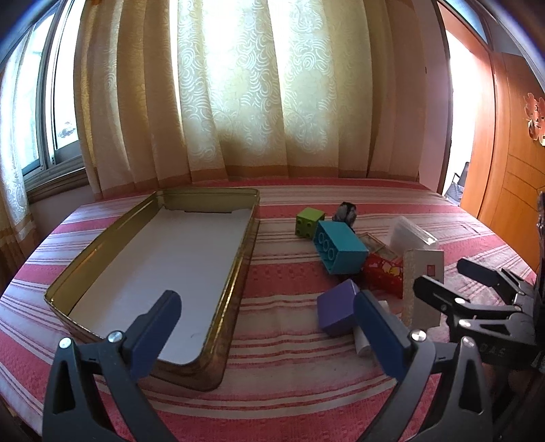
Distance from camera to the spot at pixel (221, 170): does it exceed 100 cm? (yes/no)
no
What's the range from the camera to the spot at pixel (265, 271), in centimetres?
24 cm
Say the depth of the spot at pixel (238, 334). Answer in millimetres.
167 mm
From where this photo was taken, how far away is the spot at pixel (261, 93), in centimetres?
40 cm
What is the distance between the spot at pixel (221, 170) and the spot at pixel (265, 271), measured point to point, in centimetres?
35 cm
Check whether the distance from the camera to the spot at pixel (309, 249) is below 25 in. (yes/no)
yes
